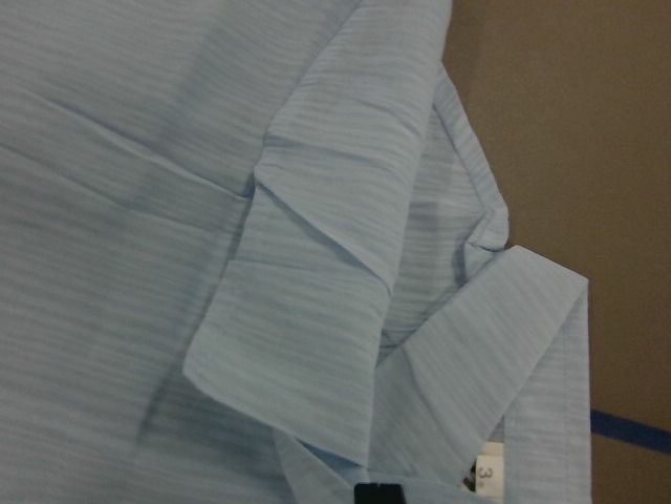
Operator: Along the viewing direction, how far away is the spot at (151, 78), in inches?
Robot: Estimated at 8.8 in.
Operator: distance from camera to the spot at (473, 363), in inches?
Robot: I'd say 8.1 in.
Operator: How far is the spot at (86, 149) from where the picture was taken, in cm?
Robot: The spot at (86, 149) sits about 20.8 cm away.
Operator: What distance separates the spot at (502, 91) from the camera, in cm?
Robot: Its depth is about 25.4 cm.
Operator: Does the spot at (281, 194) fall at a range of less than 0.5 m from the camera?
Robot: Yes.
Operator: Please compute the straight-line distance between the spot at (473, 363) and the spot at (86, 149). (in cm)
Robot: Roughly 18.9 cm in a straight line.
